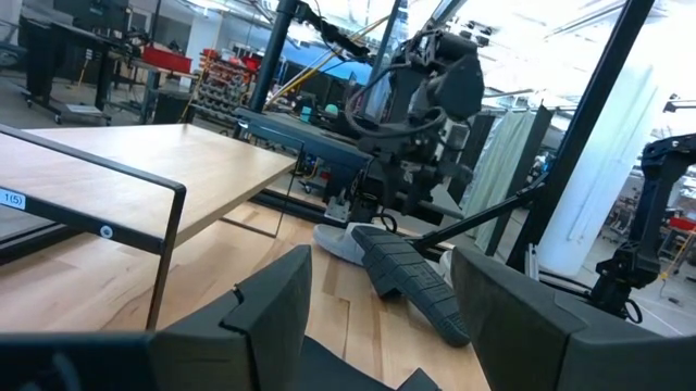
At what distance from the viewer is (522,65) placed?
4.151 m

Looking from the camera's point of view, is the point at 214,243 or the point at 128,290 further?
the point at 214,243

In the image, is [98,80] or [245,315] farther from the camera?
[98,80]

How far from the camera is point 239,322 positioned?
0.061m

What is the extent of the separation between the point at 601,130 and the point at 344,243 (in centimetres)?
353.9

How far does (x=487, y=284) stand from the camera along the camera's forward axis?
8.3 centimetres

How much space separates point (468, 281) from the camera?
94 mm

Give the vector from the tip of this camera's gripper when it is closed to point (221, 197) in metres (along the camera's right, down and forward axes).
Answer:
(-0.139, -0.020, 0.240)

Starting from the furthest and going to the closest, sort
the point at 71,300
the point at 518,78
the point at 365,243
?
the point at 518,78 > the point at 365,243 > the point at 71,300

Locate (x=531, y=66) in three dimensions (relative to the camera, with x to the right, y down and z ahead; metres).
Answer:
(2.124, -1.553, 4.124)

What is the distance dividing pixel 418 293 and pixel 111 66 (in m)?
4.201

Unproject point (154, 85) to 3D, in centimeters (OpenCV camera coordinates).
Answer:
(-196.6, -113.3, 349.9)

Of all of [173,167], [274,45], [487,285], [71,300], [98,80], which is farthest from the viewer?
[98,80]

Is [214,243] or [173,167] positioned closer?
[173,167]

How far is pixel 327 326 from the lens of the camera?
1.331 feet

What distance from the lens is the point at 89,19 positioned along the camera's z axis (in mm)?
3337

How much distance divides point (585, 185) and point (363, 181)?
340.7cm

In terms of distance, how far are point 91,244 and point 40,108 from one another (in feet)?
12.692

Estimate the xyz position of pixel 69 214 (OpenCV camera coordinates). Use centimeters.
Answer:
(-19.3, 1.1, 23.8)

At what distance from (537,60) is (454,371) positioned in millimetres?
4602

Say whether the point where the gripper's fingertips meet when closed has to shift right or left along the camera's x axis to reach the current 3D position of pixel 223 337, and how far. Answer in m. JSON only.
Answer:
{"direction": "left", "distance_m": 0.030}

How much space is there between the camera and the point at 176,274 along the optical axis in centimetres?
40.6

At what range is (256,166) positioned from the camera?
19.97 inches

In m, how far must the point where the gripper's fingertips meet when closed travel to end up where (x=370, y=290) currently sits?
0.428

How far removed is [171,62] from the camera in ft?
11.654

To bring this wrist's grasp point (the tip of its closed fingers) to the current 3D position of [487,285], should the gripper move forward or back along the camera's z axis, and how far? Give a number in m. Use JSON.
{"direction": "back", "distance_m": 0.026}

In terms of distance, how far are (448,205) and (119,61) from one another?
12.694 feet
